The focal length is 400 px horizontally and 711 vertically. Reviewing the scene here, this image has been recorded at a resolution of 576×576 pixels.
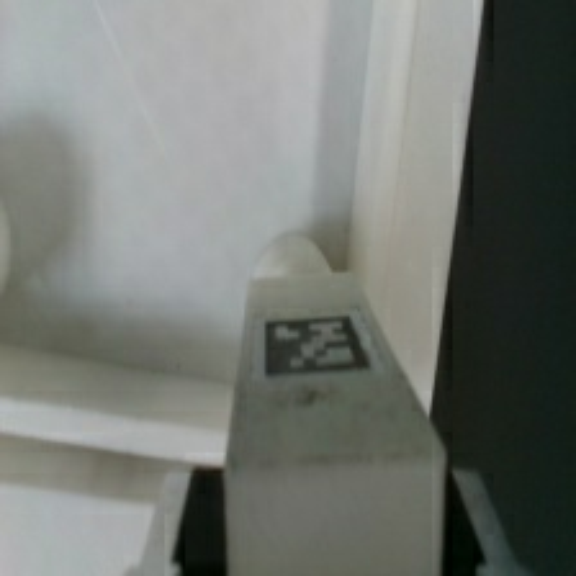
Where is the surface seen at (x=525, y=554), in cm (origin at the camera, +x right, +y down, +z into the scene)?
(10.4, 6.8, 18.1)

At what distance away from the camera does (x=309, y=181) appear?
0.481 ft

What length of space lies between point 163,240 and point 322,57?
6.6 centimetres

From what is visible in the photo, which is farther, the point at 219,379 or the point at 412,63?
the point at 219,379

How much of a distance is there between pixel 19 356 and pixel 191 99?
0.08 m

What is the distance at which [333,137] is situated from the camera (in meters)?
0.15

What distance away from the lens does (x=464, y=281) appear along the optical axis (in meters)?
0.16

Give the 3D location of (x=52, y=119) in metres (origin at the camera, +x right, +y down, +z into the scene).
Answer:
(-0.079, -0.030, 0.134)

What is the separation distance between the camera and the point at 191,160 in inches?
5.55

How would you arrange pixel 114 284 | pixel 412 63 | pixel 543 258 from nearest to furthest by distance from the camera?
pixel 412 63 < pixel 114 284 < pixel 543 258

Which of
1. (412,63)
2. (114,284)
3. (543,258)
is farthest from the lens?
(543,258)

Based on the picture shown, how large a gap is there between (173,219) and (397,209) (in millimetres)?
76

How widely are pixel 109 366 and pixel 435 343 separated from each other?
113mm

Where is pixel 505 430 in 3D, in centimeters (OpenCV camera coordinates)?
(9.0, 3.5, 17.2)

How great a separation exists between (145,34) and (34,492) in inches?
3.56

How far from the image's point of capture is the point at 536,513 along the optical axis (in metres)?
0.18

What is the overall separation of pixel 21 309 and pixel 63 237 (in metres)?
0.02

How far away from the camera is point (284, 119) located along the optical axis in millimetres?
143

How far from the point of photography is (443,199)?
12.8 cm

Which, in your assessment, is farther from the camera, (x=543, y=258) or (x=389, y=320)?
(x=543, y=258)

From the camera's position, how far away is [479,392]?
16.8 cm

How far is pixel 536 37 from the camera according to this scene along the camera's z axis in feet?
0.50

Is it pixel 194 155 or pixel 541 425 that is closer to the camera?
pixel 194 155
